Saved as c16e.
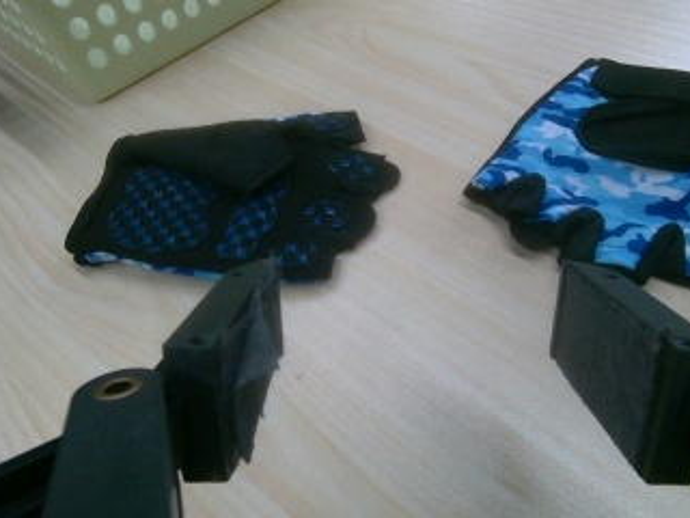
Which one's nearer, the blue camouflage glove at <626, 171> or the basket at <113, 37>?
blue camouflage glove
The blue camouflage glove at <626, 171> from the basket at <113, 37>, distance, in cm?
25.2
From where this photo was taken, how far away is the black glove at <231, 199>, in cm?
18.9
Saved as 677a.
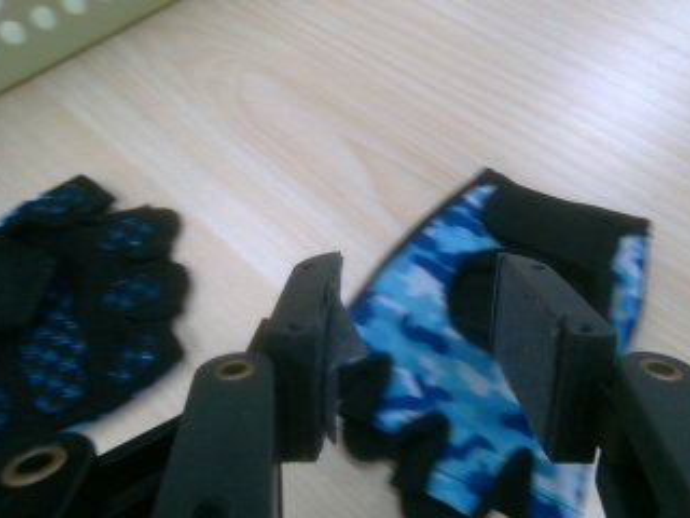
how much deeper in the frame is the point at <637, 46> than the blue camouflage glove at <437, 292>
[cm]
7.3
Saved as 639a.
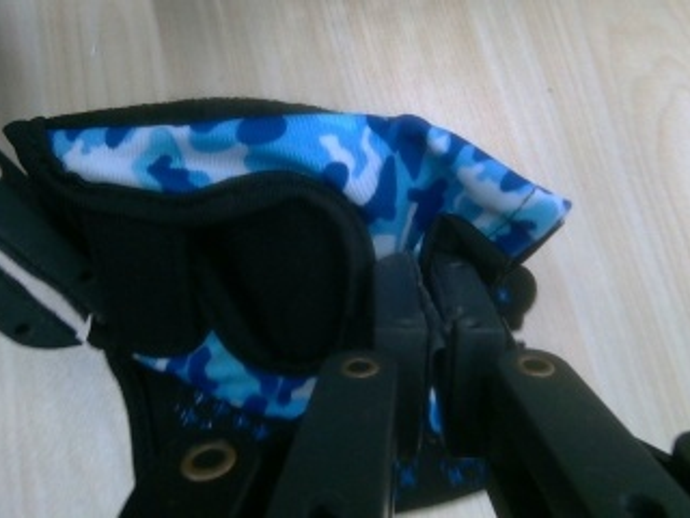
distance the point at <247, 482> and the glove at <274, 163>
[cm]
4.4
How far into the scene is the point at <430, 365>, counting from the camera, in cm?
7.5
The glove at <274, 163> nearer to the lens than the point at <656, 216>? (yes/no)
yes
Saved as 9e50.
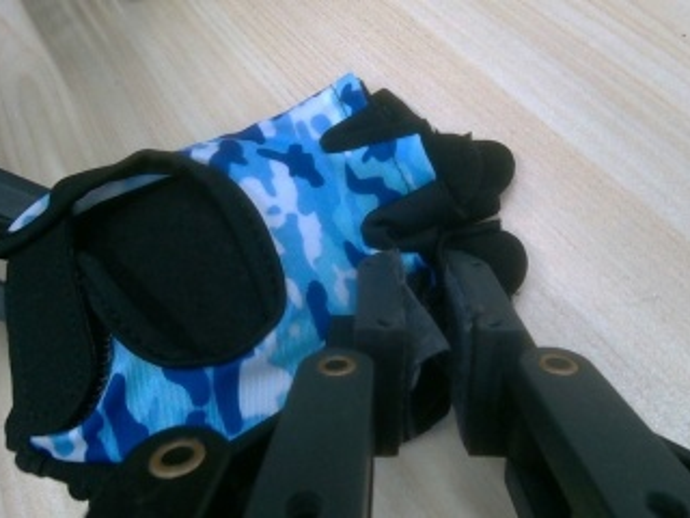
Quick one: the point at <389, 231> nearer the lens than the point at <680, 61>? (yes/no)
yes
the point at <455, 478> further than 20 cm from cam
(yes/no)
no
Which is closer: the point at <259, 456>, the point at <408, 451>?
point at <259, 456>
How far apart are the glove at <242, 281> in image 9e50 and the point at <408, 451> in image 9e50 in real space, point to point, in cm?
5.3
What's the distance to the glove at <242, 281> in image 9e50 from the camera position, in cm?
10.6
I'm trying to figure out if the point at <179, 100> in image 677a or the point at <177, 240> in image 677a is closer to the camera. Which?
point at <177, 240> in image 677a
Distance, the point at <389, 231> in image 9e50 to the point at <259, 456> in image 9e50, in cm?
5.0
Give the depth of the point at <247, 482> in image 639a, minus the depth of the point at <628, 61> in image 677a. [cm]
-17.2
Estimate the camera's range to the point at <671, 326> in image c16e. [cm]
6.8
